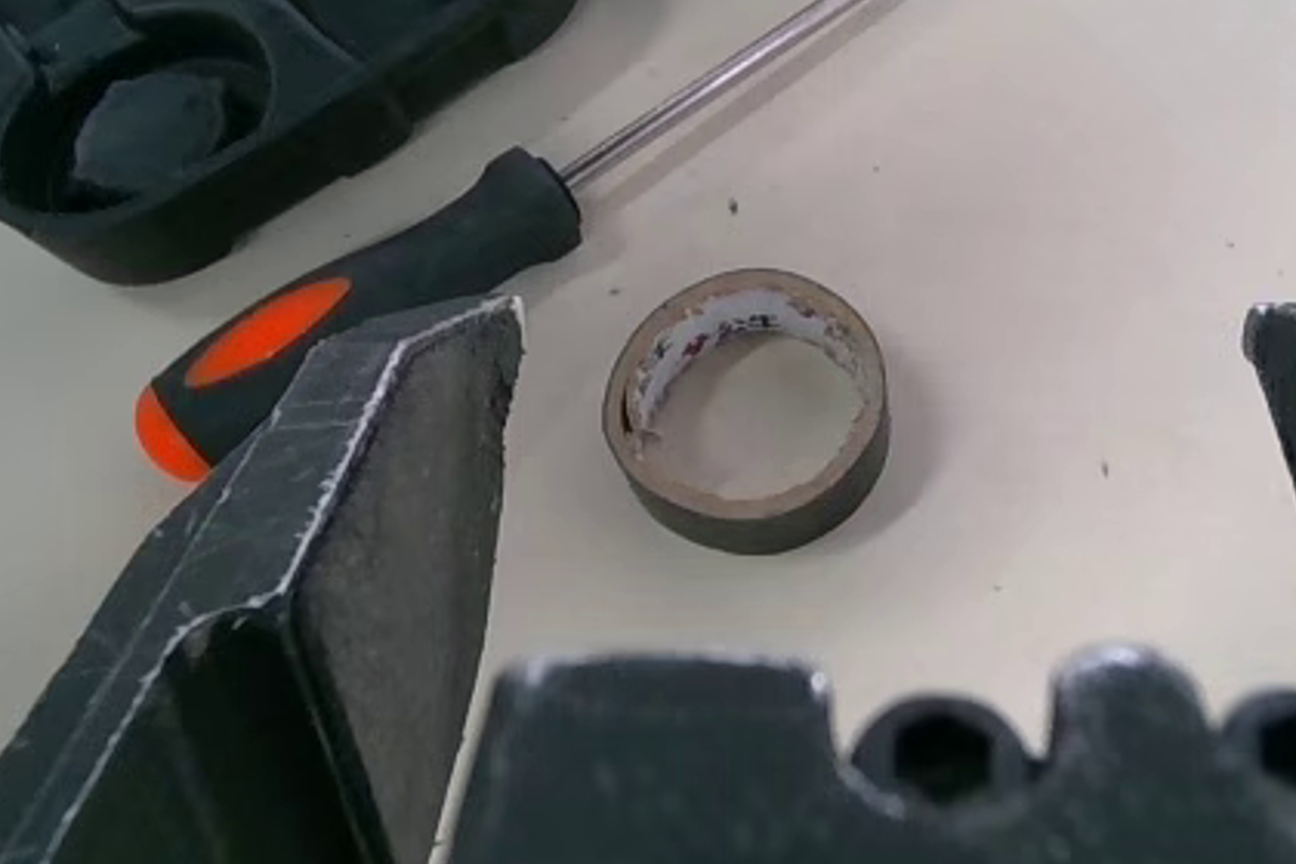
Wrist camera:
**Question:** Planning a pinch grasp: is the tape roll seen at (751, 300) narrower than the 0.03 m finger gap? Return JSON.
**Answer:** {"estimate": false}

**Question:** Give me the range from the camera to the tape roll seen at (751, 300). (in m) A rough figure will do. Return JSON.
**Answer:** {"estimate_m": 0.23}

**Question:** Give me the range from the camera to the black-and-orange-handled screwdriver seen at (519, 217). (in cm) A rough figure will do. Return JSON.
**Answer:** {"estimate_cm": 24}

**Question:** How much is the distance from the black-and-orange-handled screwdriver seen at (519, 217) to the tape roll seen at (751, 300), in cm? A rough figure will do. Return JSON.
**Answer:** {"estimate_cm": 5}

